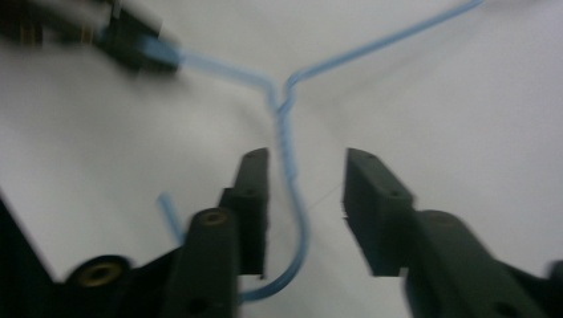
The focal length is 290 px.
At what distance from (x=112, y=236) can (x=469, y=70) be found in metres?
0.244

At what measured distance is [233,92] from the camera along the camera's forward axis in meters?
0.185

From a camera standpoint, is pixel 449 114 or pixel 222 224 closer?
pixel 222 224

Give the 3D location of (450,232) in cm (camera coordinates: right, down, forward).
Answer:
(3.9, 1.7, 6.5)

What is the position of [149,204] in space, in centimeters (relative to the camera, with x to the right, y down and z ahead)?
(-8.1, 2.9, 17.7)

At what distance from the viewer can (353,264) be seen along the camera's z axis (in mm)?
168

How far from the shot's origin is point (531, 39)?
0.181 meters

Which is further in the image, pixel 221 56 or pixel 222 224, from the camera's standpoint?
pixel 221 56

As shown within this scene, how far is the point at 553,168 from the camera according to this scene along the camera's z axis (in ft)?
0.558

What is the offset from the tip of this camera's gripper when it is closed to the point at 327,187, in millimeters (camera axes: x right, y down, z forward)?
(19, 11, 62)

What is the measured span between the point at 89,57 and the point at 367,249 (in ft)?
0.687

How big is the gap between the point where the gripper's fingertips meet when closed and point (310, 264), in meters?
0.080

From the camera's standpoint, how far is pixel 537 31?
0.181m

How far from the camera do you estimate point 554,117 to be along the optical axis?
174mm

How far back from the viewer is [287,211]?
0.174 m

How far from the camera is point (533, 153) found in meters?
0.172

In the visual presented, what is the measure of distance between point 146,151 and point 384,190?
15.5cm

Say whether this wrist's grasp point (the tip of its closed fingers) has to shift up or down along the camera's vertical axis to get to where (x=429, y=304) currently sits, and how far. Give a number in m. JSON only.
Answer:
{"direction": "down", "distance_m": 0.024}

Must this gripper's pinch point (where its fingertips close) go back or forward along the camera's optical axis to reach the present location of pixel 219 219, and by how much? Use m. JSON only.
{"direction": "back", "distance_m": 0.041}

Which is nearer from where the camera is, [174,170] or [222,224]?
[222,224]

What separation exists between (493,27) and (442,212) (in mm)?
175

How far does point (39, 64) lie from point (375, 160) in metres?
0.225

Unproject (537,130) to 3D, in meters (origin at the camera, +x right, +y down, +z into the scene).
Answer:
(0.155, -0.017, 0.173)

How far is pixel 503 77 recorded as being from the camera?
0.585 ft

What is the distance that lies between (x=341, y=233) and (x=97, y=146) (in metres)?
0.163
